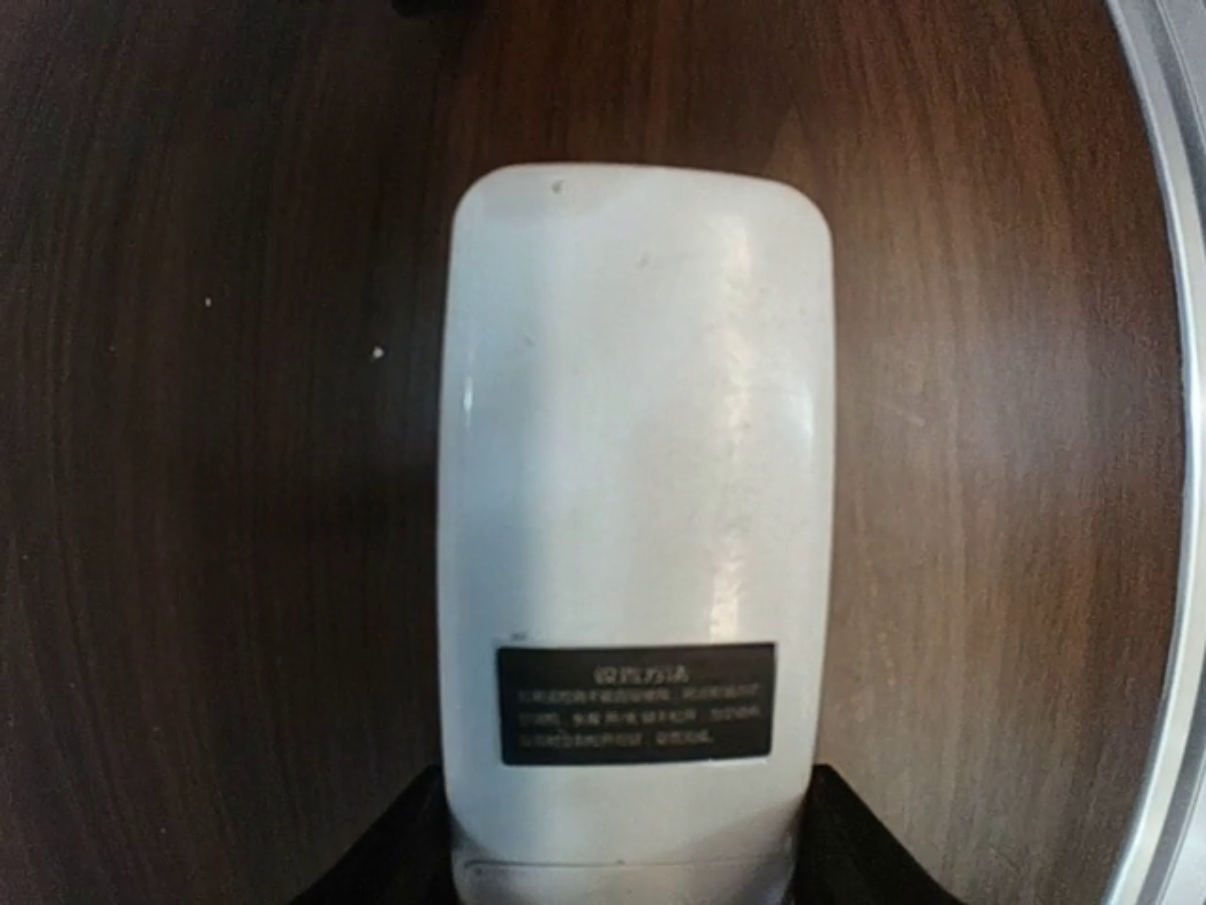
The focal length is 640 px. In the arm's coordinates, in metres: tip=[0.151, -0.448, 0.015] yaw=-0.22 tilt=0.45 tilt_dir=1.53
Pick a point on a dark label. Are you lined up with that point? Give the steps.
Dark label: pixel (592, 706)
Where the gripper would land: (625, 800)
Gap right in the image ≈ -0.003 m
Gap up in the image ≈ 0.022 m
Image right, in the arm's axes = (cos(yaw), sin(yaw)) = (cos(-0.22), sin(-0.22)) = (0.976, -0.218)
Image up, in the arm's axes = (-sin(yaw), cos(yaw)) = (0.218, 0.976)
Move = gap right × image right + gap up × image up = -0.003 × (0.976, -0.218) + 0.022 × (0.218, 0.976) = (0.002, 0.022) m
New position = tip + move = (0.151, -0.448) + (0.002, 0.022) = (0.153, -0.426) m
Distance to move = √(0.002² + 0.022²) = 0.022 m
Lined up (within 0.02 m)? 0.022 ≥ 0.02, so no
